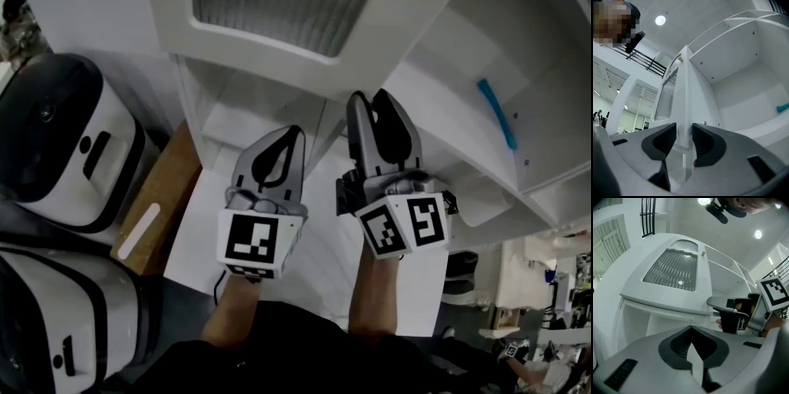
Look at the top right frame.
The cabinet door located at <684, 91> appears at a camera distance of 14.7 centimetres.
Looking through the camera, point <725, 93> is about 32.1 centimetres away.
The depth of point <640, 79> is 125.3 centimetres.
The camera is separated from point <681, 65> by 23.4 centimetres.
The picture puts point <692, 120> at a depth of 12.4 centimetres.
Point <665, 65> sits 381.6 centimetres from the camera.
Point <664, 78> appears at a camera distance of 42.6 centimetres.
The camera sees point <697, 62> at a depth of 26.2 centimetres.
